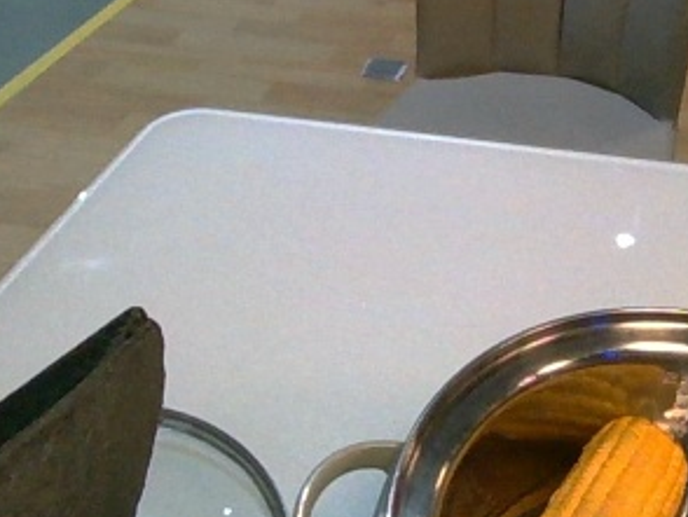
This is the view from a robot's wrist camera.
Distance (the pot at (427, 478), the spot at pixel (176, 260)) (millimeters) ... 398
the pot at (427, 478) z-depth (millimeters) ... 364
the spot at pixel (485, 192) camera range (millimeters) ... 770
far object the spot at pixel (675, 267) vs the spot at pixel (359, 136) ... spot at pixel (359, 136)
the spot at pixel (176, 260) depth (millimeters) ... 721
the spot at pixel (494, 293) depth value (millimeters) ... 669
